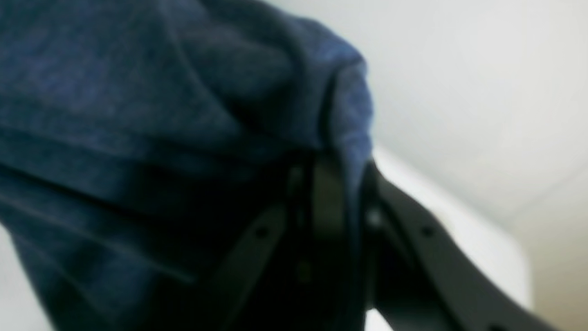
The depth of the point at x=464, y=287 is 6.3 cm.
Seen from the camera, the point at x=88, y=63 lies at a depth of 12.6 cm.
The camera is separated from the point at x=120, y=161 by 13.0 cm.
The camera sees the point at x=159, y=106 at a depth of 12.4 cm.
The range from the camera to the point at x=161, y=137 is 12.6 cm.
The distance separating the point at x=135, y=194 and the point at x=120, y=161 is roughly 1.1 cm.
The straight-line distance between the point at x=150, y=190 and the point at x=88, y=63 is 4.2 cm.
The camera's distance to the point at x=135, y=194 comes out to 13.2 cm.
